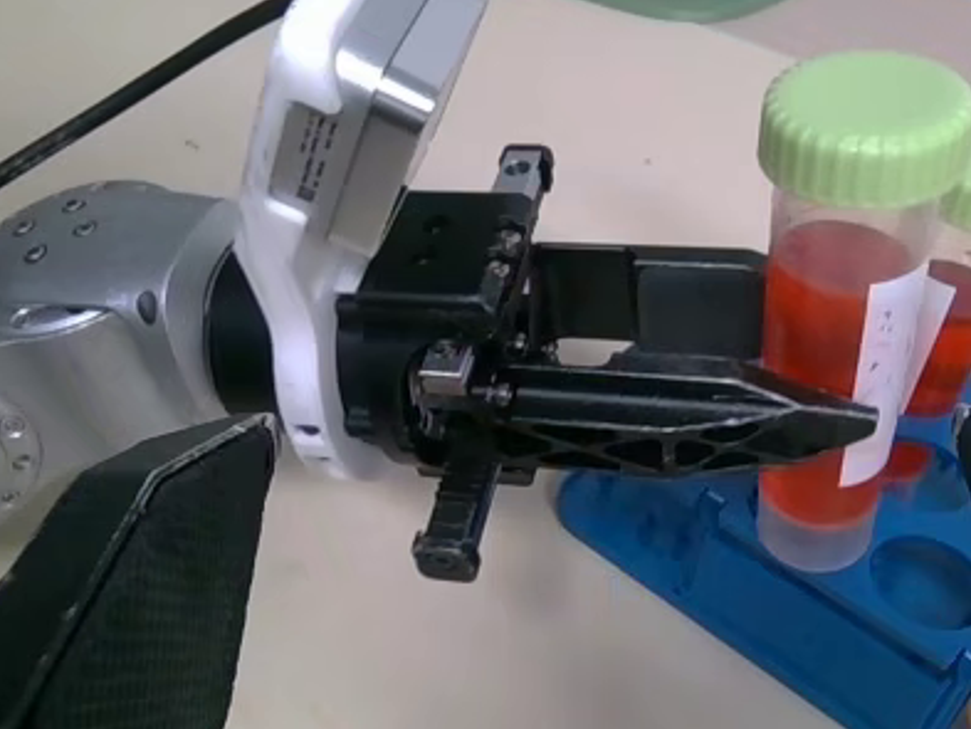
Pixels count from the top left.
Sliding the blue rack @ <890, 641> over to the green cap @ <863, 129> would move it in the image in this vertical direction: up.
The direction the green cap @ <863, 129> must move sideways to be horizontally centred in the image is left.
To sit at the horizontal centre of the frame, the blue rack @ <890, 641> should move left.
